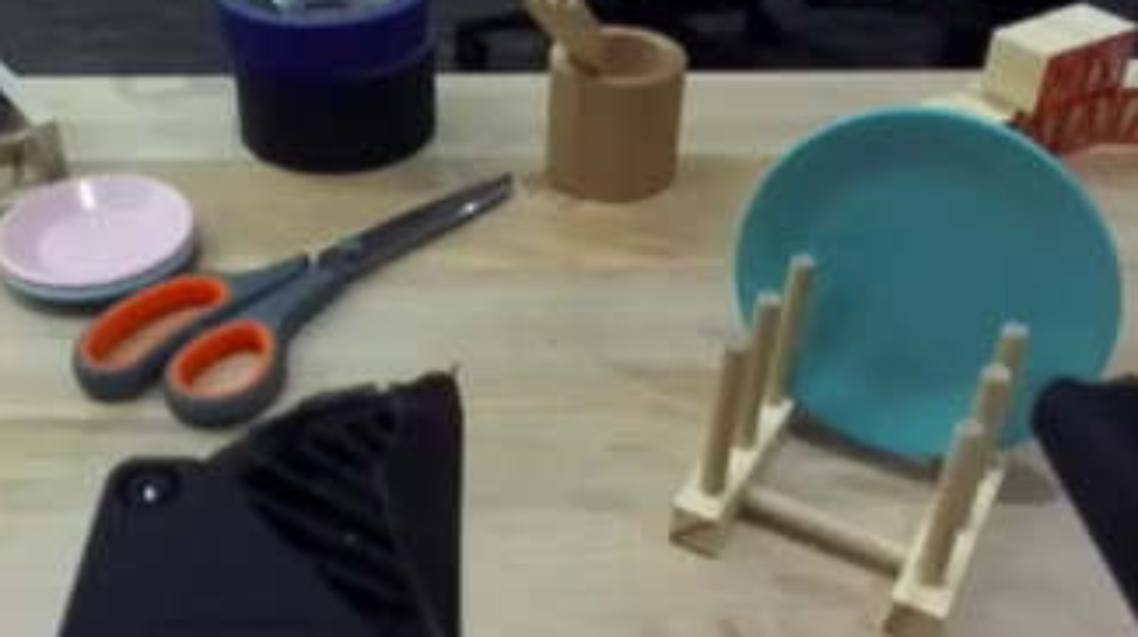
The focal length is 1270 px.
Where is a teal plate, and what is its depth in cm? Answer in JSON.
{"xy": [943, 222], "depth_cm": 38.3}
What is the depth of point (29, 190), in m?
0.56
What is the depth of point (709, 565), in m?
0.39
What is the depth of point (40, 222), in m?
0.53
